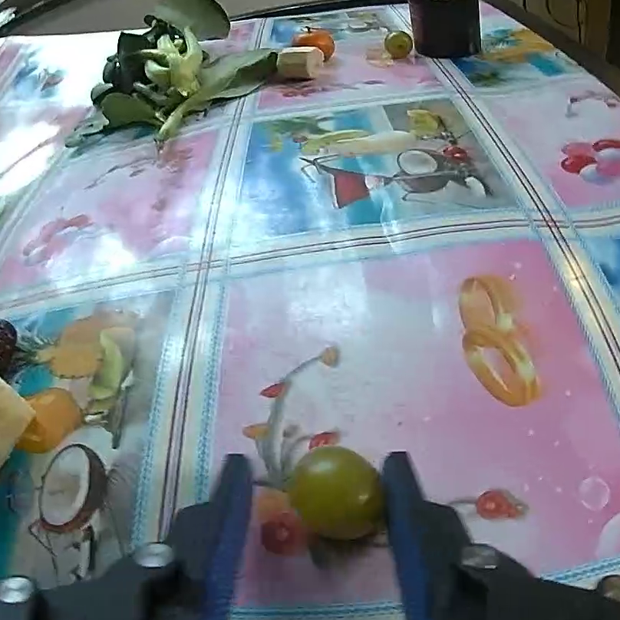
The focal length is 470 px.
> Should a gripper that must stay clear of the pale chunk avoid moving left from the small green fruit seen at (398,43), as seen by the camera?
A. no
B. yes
B
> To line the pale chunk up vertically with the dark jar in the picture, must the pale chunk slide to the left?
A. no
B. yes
A
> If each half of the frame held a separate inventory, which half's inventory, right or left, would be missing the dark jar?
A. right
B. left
B
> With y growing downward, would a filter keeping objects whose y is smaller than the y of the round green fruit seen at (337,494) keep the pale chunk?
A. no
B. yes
B
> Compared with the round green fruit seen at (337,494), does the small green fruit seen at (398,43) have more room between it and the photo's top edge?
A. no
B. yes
A
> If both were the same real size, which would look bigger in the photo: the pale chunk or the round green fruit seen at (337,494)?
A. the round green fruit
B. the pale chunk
A
